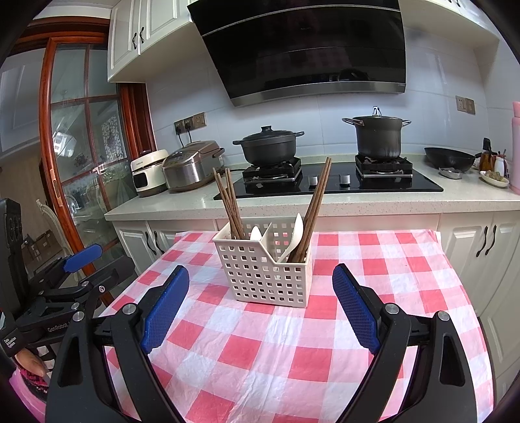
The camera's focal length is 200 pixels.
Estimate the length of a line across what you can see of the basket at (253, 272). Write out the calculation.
Actual size ~ 15.8 cm
Edge pixels: (262, 217), (262, 303)
Apparent size = 303 - 217 = 86 px
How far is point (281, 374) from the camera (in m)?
0.216
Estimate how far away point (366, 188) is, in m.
0.548
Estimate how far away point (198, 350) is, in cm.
26.8
